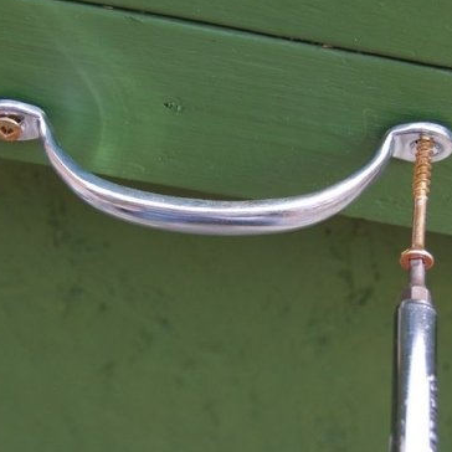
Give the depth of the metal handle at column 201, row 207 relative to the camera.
Looks like 401 mm.
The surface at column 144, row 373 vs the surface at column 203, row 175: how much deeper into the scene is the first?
by 84 mm
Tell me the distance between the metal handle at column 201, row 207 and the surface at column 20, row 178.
roughly 110 mm
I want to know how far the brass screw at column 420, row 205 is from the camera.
Somewhere near 416 mm.
